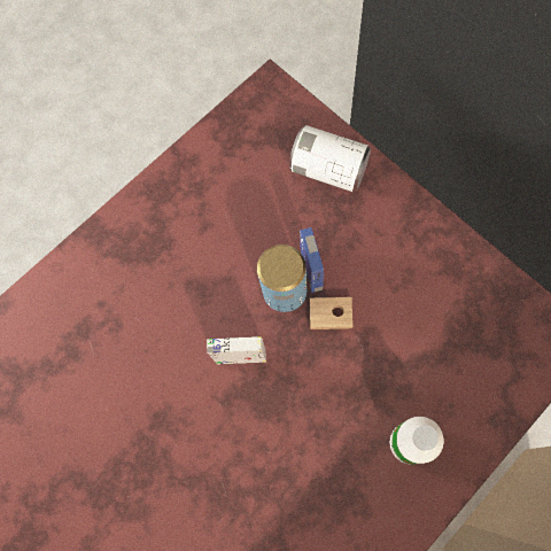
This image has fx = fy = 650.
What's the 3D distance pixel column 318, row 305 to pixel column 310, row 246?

Approximately 108mm

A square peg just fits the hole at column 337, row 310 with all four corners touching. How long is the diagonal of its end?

Approximately 18mm

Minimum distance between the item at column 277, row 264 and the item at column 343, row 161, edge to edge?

Approximately 144mm

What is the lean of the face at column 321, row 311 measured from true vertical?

Approximately 90 degrees

